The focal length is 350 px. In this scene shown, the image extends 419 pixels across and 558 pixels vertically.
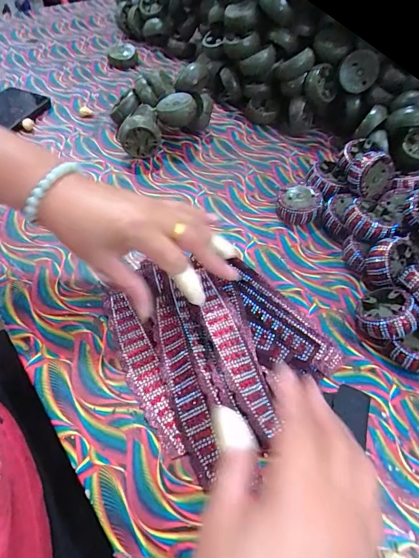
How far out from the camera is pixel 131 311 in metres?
0.331

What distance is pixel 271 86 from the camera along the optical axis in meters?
0.537

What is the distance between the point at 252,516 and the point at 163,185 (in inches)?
15.01

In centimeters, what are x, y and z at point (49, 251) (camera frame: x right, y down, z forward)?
(-16.9, -2.9, 37.2)

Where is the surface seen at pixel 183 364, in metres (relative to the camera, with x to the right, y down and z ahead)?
(-0.022, 0.071, 0.292)

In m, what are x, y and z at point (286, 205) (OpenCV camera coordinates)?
(0.092, -0.088, 0.418)

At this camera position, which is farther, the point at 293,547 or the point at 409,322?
the point at 409,322

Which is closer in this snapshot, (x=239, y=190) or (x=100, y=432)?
(x=100, y=432)

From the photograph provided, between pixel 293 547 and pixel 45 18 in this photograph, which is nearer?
pixel 293 547

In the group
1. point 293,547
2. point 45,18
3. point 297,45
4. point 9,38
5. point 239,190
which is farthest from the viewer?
point 45,18

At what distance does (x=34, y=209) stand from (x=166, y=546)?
0.254 m

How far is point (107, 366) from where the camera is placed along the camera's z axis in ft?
0.997

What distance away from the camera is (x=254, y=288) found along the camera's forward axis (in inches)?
12.63

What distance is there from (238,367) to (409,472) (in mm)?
152

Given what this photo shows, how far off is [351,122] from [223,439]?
1.684 feet

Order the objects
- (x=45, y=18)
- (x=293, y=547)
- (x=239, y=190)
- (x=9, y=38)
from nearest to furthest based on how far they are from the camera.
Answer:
(x=293, y=547), (x=239, y=190), (x=9, y=38), (x=45, y=18)

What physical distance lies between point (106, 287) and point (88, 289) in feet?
0.059

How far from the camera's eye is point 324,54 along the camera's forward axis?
0.492 meters

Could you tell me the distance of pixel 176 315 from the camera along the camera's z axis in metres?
0.315

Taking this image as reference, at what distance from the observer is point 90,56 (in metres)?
0.666

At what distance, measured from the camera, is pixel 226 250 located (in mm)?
325

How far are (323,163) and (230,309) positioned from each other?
258mm

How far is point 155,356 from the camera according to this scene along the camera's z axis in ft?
1.008
